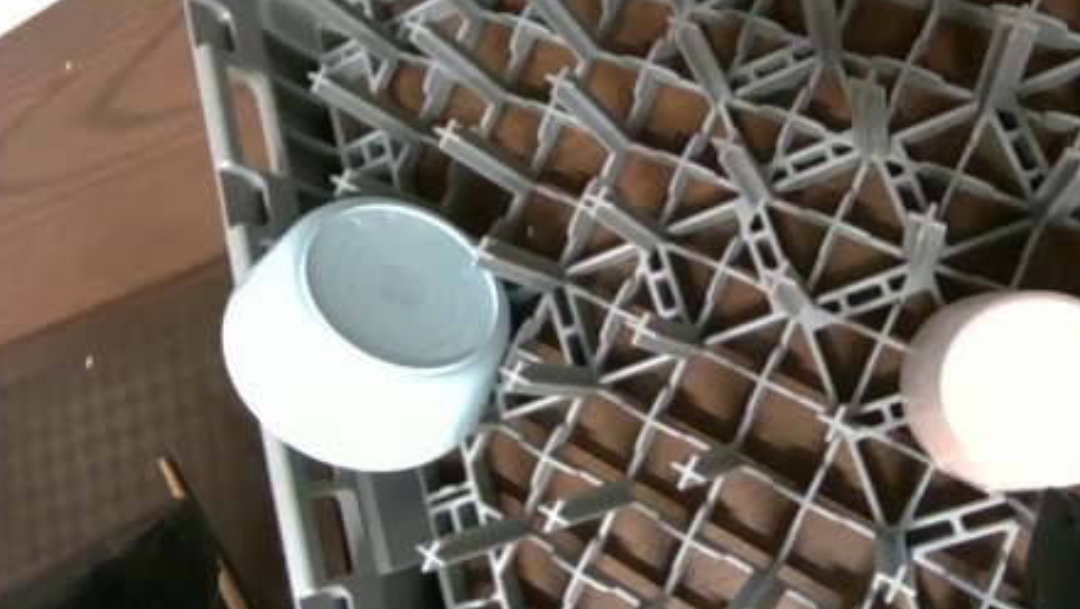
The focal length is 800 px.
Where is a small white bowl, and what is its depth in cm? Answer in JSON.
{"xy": [366, 325], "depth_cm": 29.9}
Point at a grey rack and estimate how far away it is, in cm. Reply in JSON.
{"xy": [813, 82], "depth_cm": 36.5}
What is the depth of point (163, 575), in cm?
8.2
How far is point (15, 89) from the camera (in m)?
0.56
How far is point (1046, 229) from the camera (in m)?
0.33
